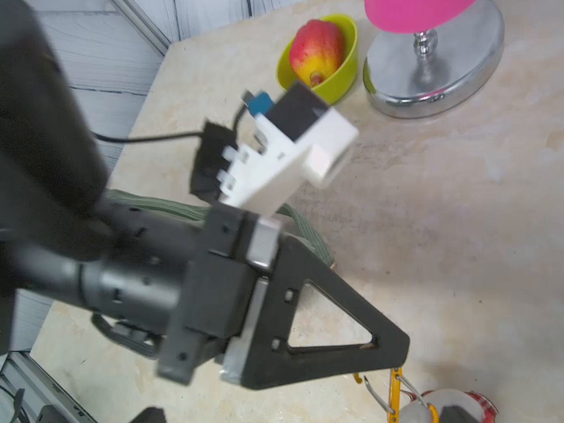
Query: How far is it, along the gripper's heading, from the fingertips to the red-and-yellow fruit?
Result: Approximately 0.330 metres
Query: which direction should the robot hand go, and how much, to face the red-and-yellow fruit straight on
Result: 0.016 metres to the right, then 0.130 metres up
